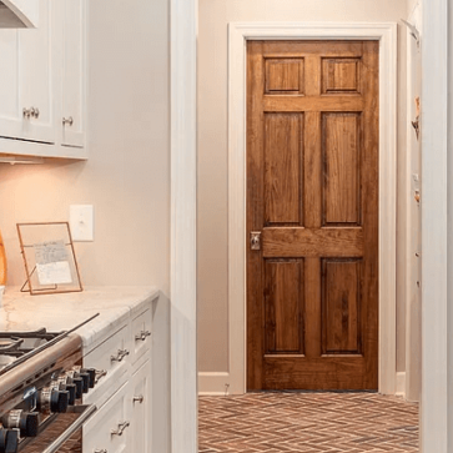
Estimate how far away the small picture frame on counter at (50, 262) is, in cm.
360.7
